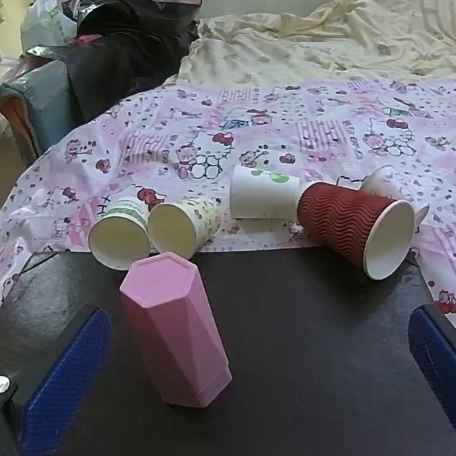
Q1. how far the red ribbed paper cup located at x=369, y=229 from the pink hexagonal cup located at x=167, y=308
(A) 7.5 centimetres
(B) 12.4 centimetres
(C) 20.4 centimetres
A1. C

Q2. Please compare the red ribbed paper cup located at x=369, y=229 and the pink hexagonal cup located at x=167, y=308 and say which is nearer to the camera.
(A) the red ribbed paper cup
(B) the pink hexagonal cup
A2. B

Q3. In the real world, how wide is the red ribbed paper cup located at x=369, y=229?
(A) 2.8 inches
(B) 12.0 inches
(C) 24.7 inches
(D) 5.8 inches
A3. A

